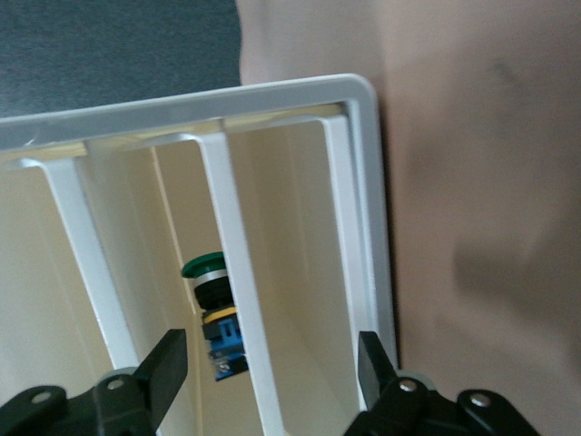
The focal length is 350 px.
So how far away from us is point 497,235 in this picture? 13.2 centimetres
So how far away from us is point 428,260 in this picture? 17.7 centimetres
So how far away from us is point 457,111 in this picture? 13.8 centimetres
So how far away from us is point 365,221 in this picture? 20.6 centimetres
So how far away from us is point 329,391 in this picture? 32.5 centimetres
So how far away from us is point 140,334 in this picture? 19.1 centimetres
